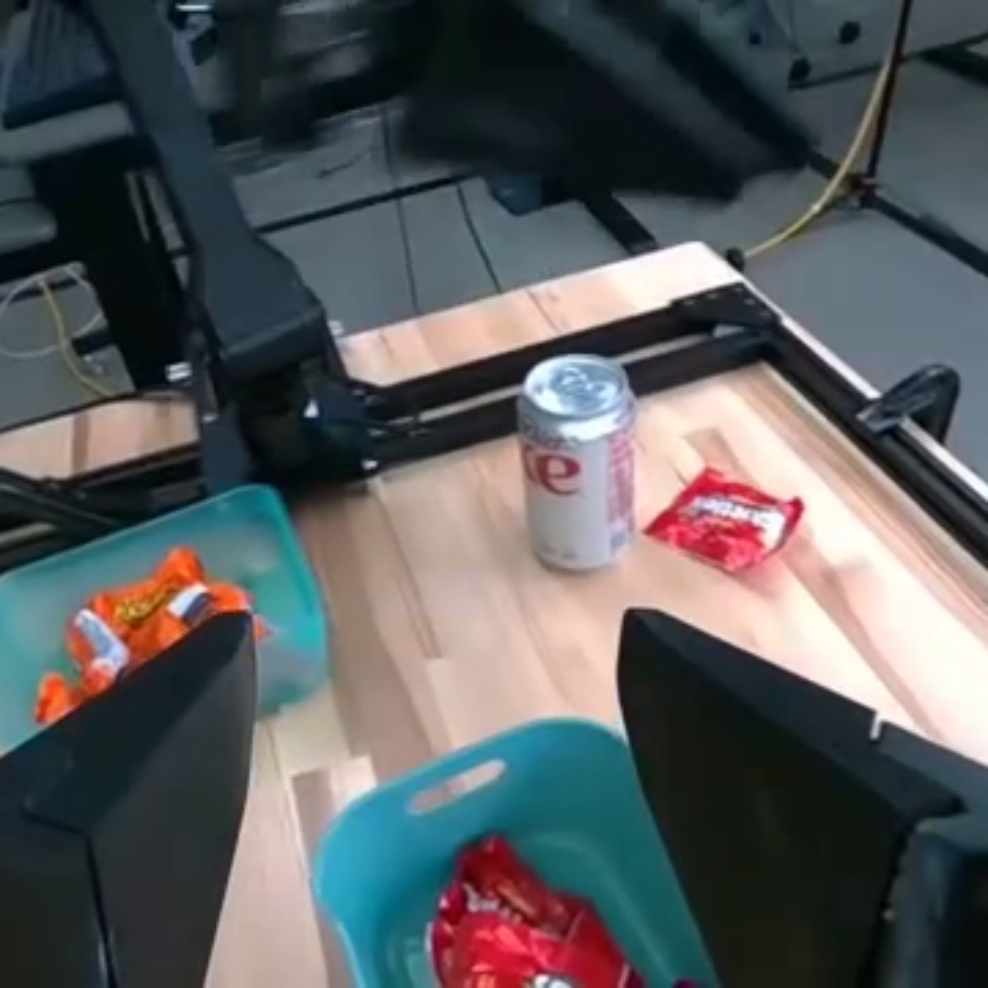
the loose red packet depth (mm) = 553
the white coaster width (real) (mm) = not visible
